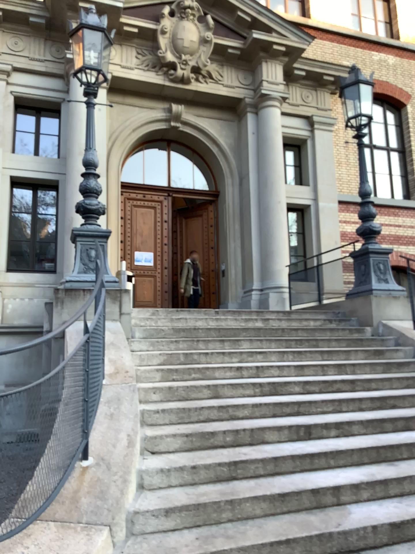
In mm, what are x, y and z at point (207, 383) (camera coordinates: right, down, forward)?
(8, 1045, 4266)

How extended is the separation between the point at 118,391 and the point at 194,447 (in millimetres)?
810

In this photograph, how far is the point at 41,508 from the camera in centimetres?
240

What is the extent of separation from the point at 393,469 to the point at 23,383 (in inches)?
101

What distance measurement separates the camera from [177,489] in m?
2.88

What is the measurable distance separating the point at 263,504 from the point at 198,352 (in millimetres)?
2204

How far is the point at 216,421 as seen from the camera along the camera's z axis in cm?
365

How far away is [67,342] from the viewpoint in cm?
264

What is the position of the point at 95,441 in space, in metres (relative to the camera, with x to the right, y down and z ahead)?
(-0.74, 1.12, 3.02)

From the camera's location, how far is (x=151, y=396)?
12.8 feet

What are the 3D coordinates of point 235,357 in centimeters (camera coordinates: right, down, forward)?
(31, 93, 493)

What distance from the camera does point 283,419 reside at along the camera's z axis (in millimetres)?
3809

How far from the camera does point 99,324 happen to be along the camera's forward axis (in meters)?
3.37

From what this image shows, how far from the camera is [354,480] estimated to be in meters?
3.12

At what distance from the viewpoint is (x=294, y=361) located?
195 inches

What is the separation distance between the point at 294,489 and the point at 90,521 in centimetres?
133
